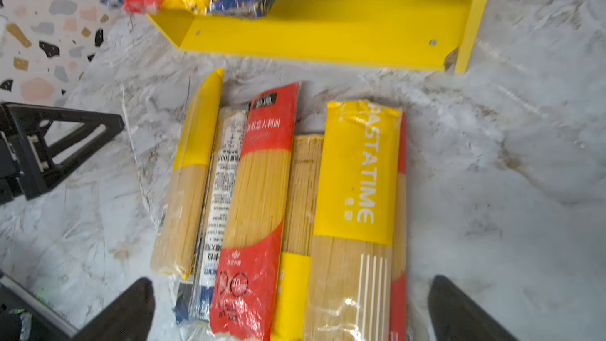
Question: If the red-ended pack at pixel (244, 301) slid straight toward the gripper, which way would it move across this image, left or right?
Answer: right

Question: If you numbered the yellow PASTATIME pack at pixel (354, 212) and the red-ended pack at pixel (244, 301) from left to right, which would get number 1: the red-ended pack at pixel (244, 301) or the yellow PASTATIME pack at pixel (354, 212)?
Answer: the red-ended pack

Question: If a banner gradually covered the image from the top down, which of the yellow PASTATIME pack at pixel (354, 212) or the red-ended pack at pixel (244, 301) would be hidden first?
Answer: the yellow PASTATIME pack

